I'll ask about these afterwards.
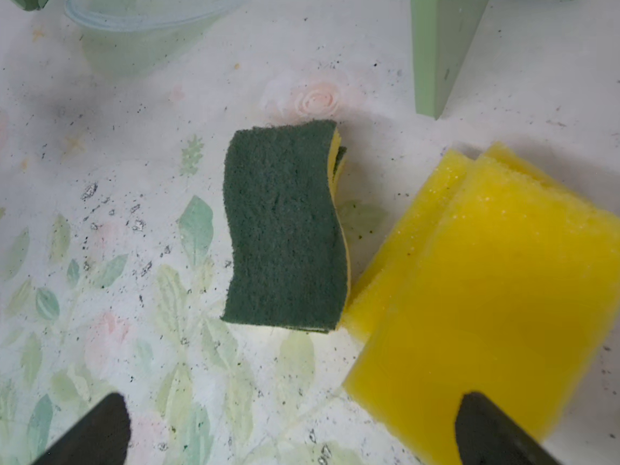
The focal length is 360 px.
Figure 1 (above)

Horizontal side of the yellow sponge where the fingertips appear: left
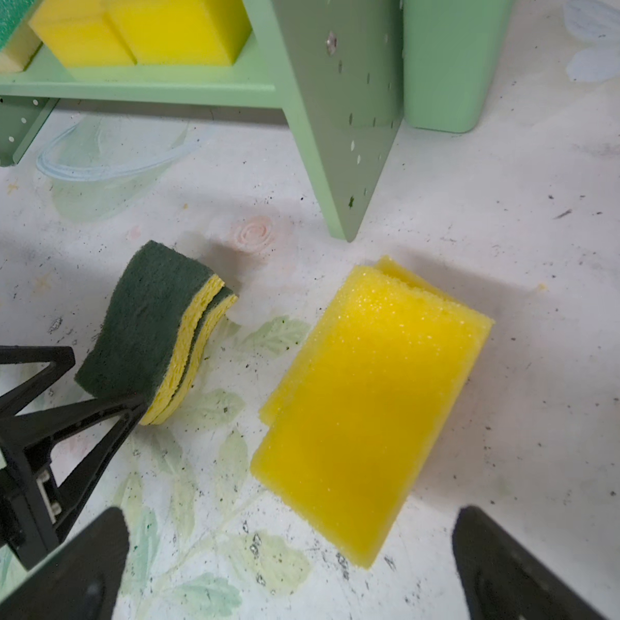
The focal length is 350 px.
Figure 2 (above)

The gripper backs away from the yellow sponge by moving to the right.
